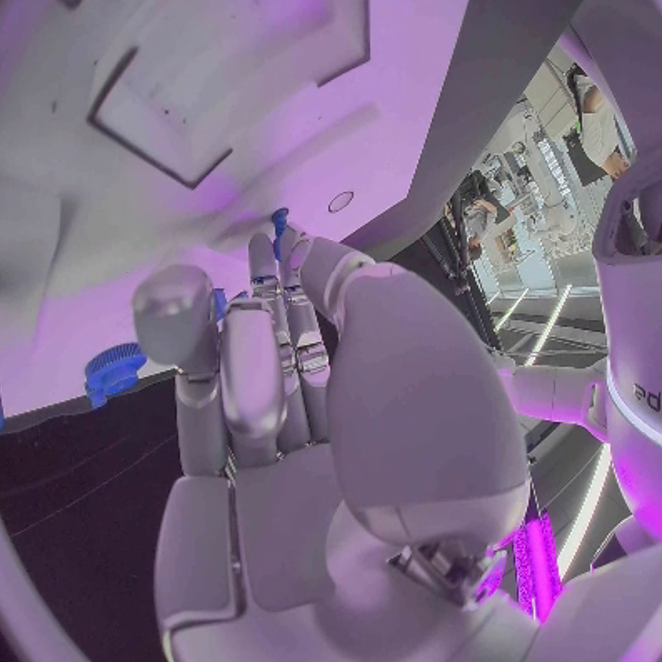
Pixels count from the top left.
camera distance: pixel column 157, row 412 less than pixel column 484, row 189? yes
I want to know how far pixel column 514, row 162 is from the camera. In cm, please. 197 cm
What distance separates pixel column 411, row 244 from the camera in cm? 61 cm
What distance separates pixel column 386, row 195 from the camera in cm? 20 cm
